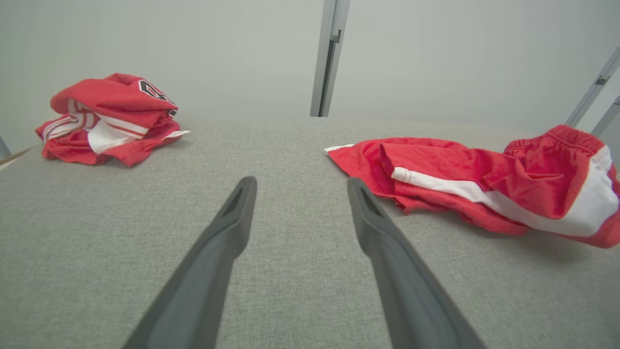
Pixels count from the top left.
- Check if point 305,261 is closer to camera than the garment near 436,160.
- Yep.
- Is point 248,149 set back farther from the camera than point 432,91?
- Nope.
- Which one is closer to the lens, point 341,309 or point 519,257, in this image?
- Point 341,309.
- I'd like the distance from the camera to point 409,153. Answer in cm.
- 28.1 cm.
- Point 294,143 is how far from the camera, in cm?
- 35.6 cm.
